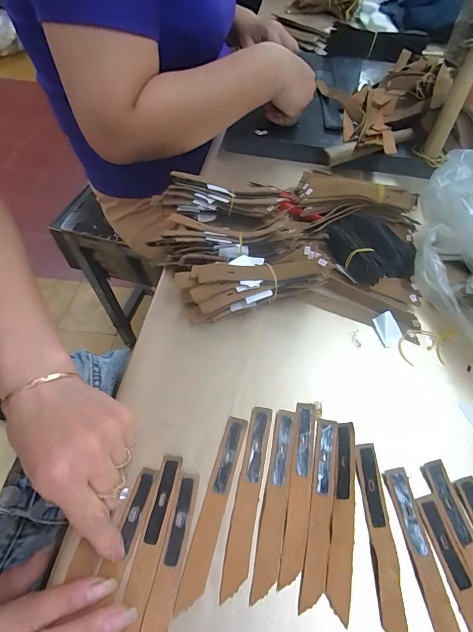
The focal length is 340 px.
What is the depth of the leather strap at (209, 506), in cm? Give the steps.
Endpoints: (237, 418), (185, 610)
True span: about 14.5 cm
Span in the image = sqrt((237 - 185)^2 + (610 - 418)^2) = 199 px
Distance = focal length * true span / span in the image = 340 * 14.5 / 199 = 24.8 cm
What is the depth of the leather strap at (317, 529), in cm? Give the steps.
Endpoints: (331, 421), (310, 608)
True span: about 14.0 cm
Span in the image = sqrt((331 - 310)^2 + (608 - 421)^2) = 188 px
Distance = focal length * true span / span in the image = 340 * 14.0 / 188 = 25.3 cm
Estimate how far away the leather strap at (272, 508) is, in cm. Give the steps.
Endpoints: (287, 410), (262, 598)
True span: about 14.2 cm
Span in the image = sqrt((287 - 262)^2 + (598 - 410)^2) = 190 px
Distance = focal length * true span / span in the image = 340 * 14.2 / 190 = 25.4 cm
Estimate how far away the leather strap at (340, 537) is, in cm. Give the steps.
Endpoints: (350, 422), (338, 618)
True span: about 14.5 cm
Span in the image = sqrt((350 - 338)^2 + (618 - 422)^2) = 196 px
Distance = focal length * true span / span in the image = 340 * 14.5 / 196 = 25.2 cm
